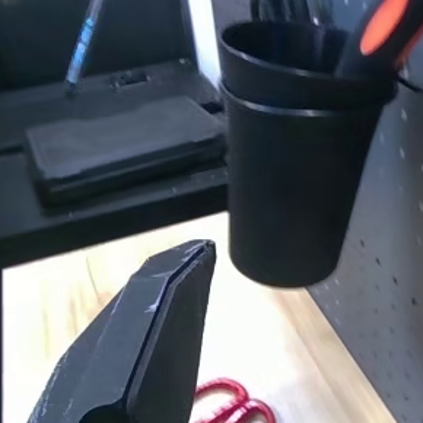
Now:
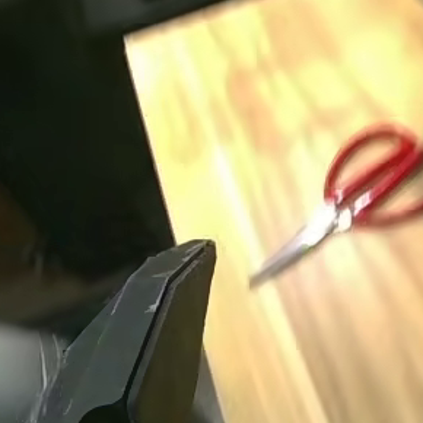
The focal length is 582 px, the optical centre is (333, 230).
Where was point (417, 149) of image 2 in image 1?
[247, 405]
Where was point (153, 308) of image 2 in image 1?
on the gripper
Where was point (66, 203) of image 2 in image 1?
out of view
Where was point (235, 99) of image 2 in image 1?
hidden
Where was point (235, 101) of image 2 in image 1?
hidden
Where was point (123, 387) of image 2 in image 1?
on the gripper
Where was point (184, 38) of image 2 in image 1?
[60, 273]
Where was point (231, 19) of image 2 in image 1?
[107, 257]
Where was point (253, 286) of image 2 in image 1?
out of view
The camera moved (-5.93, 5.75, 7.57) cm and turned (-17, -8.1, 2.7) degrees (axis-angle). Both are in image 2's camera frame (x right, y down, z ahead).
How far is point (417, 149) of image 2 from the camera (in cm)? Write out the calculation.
In image 1: (247, 405)
Lens distortion: small
With the camera's turn undone = (247, 405) rotated by (17, 8.1, -2.7) degrees = (336, 228)
Disparity in x = 336 - 417 = -81 px
Pixels from centre = 336 - 333 = 3 px
Depth = (focal length * move right - pixels from centre * move ahead) / disparity = (582 * (-5.93) - 3 * 7.57) / (-81) = (-3451.26 - 22.71) / (-81) = -3473.97 / (-81) = 42.9 cm
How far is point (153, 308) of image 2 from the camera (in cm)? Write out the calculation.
In image 1: it moves with the camera, so can't triangulate
Estimated depth ~ 9.6 cm
